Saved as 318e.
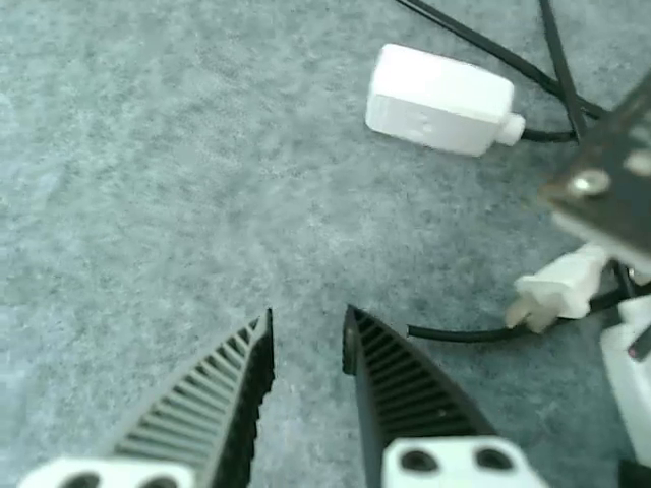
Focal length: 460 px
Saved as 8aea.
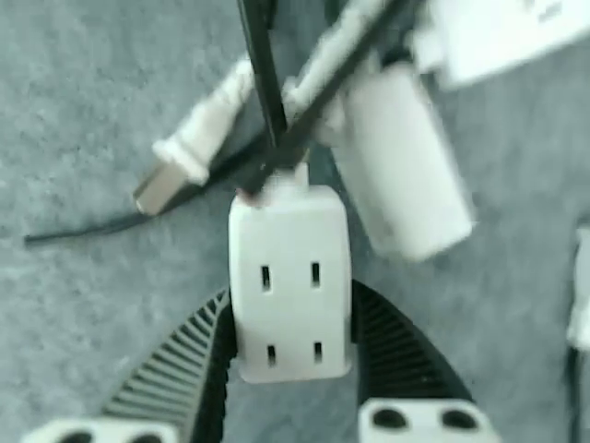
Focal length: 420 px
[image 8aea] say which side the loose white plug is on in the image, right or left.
Left.
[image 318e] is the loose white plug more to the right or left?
Right.
